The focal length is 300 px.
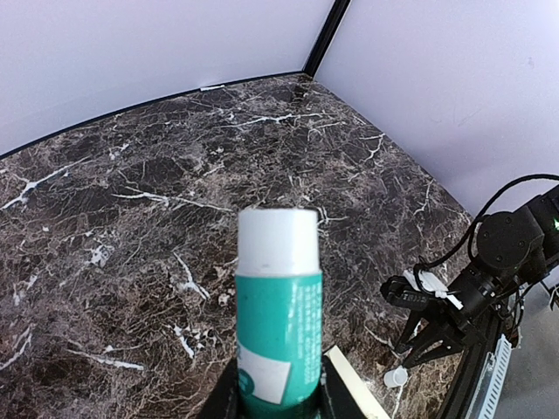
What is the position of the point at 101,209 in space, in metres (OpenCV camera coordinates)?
(-0.223, -0.001, 0.351)

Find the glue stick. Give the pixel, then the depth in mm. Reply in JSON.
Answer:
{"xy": [278, 324], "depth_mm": 70}

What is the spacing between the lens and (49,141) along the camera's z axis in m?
0.38

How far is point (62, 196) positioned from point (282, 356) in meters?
0.40

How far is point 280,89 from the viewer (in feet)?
2.29

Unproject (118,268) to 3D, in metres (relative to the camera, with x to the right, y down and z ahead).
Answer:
(-0.179, 0.067, 0.315)

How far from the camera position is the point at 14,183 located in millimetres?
319

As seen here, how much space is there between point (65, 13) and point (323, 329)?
56.0 cm

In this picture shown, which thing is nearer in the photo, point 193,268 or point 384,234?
point 193,268

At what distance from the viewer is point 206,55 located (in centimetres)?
55.9

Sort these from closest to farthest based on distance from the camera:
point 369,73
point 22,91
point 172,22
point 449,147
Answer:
1. point 22,91
2. point 172,22
3. point 449,147
4. point 369,73

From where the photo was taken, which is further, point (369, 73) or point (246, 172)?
point (369, 73)

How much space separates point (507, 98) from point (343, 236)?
0.55 m

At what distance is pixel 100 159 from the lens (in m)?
0.40

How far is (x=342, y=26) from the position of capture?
74.7 centimetres

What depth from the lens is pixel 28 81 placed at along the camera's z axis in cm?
31.5

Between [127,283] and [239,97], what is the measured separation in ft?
1.50

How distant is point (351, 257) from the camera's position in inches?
17.26
